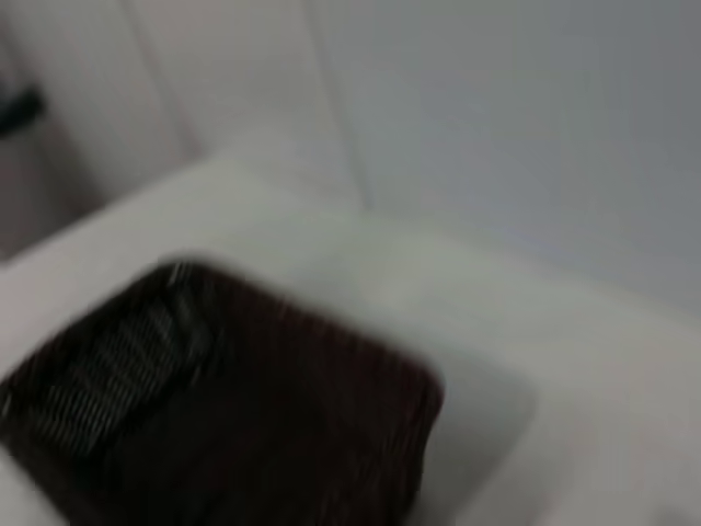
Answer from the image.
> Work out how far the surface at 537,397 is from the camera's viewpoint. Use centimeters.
Roughly 50.6 centimeters.
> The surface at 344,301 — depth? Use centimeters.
I'd say 63.5 centimeters.
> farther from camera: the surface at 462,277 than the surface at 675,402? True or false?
True.
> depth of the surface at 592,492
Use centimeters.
The depth is 44.0 centimeters.
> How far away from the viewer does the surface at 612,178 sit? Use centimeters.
About 49.5 centimeters from the camera.
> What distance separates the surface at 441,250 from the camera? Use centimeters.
It's roughly 65.8 centimeters from the lens.
